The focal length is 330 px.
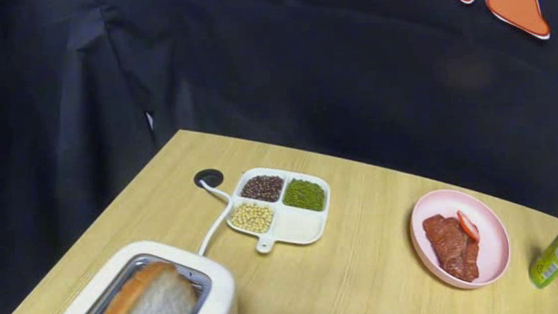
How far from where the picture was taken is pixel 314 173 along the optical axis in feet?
2.09

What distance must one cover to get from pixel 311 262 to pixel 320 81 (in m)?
0.46

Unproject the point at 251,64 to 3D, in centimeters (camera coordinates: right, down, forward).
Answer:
(-5.3, -26.0, 77.7)

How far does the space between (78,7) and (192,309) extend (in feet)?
3.05

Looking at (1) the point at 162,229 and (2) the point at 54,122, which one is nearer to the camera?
(1) the point at 162,229

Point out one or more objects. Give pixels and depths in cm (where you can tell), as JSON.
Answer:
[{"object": "white divided tray", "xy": [280, 205], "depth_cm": 53.0}, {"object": "pink plate", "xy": [460, 239]}, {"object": "wooden table", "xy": [369, 309], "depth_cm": 39.0}]

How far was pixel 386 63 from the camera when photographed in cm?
62.7

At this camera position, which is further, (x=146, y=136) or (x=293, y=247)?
(x=146, y=136)

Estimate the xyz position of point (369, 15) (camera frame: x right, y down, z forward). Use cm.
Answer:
(20.2, -31.7, 57.6)

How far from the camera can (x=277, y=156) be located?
687 millimetres

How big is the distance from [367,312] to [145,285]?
12.82 inches

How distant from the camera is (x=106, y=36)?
31.18 inches

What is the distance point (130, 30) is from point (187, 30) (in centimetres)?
18.4

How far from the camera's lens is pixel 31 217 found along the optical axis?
670mm

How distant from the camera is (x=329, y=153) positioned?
823 millimetres

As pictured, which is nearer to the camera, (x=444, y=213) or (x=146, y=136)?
(x=444, y=213)

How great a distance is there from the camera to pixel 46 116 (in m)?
0.72

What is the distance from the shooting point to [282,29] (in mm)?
680
